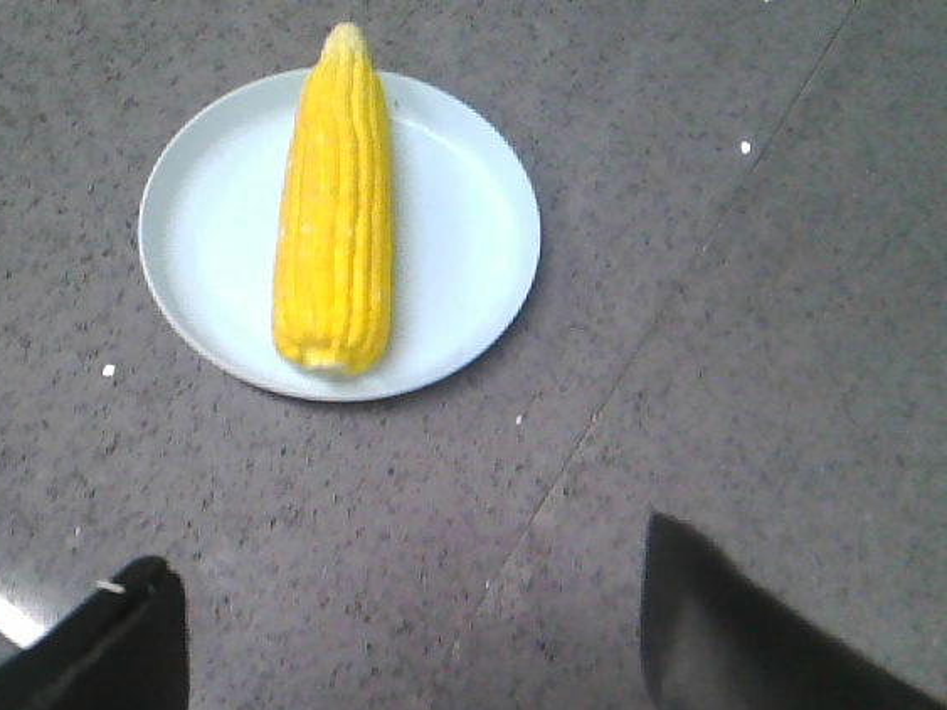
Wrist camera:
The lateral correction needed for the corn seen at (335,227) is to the left.
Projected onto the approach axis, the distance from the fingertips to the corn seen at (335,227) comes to 250 millimetres.
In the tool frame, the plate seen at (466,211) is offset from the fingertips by 26 millimetres right, 8 millimetres up and 315 millimetres forward.
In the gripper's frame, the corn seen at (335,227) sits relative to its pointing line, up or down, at 10 millimetres up.
